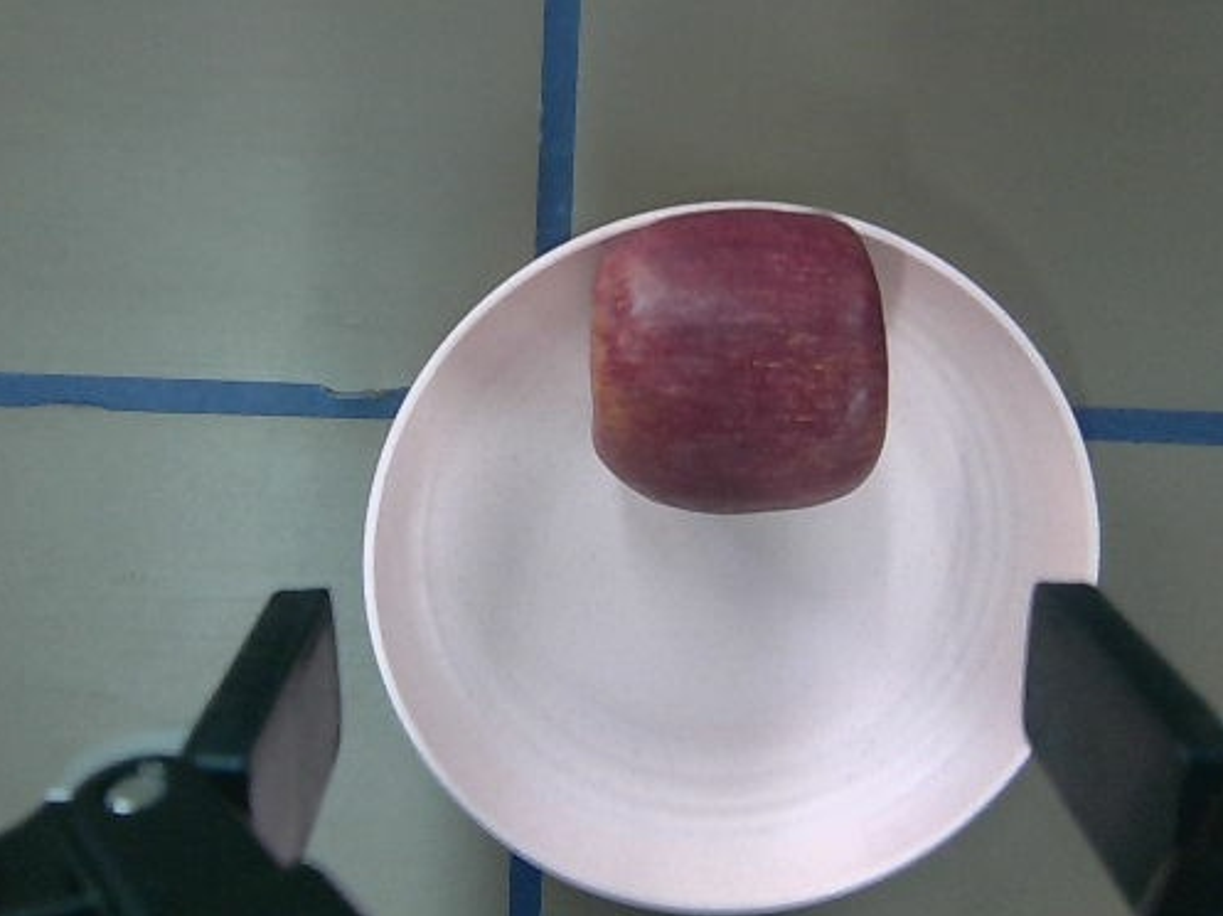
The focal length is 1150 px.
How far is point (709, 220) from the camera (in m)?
0.26
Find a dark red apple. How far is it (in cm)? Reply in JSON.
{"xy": [741, 355], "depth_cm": 24.4}
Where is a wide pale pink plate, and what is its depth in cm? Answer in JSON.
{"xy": [727, 693], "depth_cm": 33.5}
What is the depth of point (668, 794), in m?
0.33
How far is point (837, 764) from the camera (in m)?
0.33
